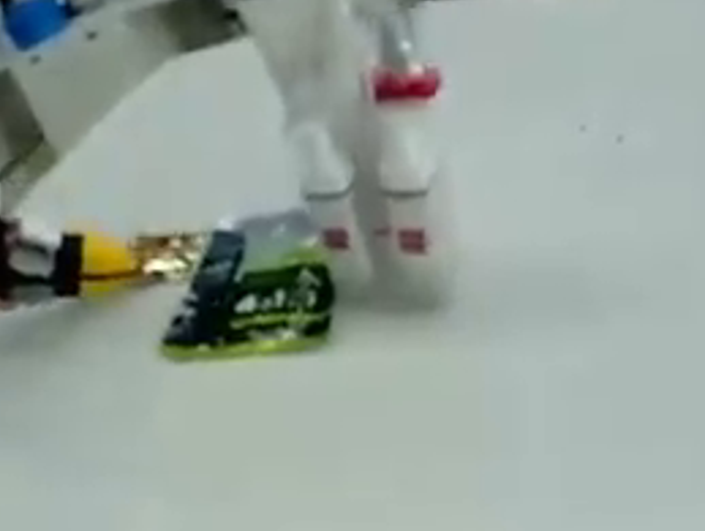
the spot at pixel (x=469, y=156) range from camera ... 46.8 centimetres.
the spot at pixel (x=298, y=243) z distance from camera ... 41.4 centimetres.
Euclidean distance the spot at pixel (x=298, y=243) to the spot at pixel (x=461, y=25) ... 53.3 centimetres.
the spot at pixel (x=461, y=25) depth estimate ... 77.4 centimetres.
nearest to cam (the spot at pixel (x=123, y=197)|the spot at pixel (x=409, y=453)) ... The spot at pixel (x=409, y=453).
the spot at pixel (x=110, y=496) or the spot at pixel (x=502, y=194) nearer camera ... The spot at pixel (x=110, y=496).
